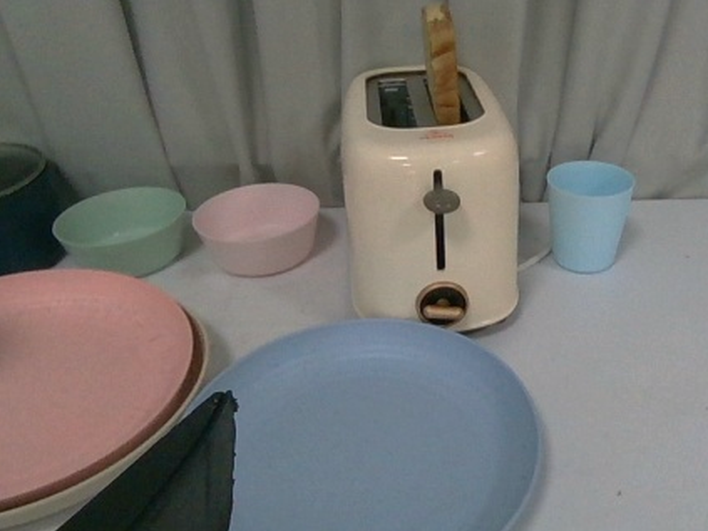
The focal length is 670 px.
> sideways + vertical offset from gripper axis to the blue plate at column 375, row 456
Left 4.2 cm / down 25.9 cm.
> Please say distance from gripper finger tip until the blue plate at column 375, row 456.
About 34.6 cm.
